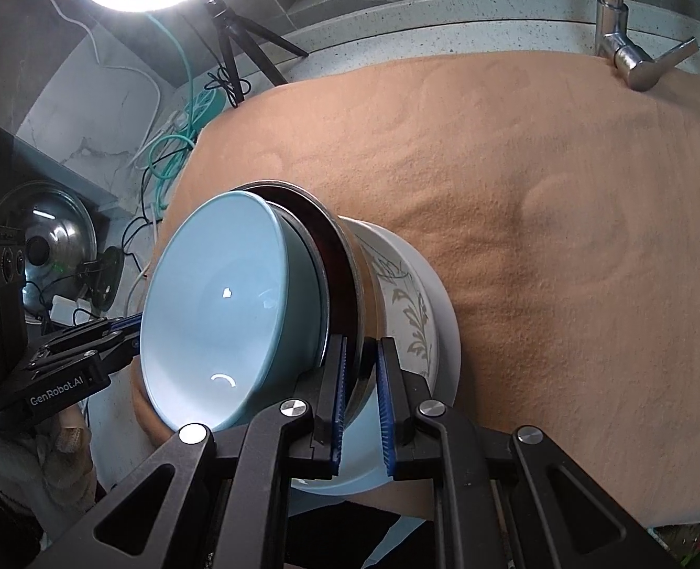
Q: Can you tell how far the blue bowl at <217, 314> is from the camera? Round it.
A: Estimated at 6 in.
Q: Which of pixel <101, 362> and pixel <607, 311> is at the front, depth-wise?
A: Looks like pixel <101, 362>.
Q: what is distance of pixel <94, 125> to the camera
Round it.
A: Approximately 17 in.
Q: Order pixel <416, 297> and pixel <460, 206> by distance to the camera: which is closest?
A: Pixel <416, 297> sits closer.
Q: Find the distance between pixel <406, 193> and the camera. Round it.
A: Pixel <406, 193> sits about 10 in away.
